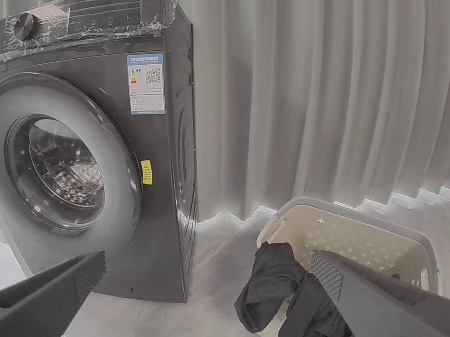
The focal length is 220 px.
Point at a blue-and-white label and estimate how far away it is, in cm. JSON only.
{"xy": [145, 70], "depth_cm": 38.3}
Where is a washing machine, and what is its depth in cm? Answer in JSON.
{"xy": [79, 88], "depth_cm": 39.7}
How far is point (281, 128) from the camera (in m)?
0.919
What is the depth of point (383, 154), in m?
0.956
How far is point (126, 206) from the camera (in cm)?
42.6
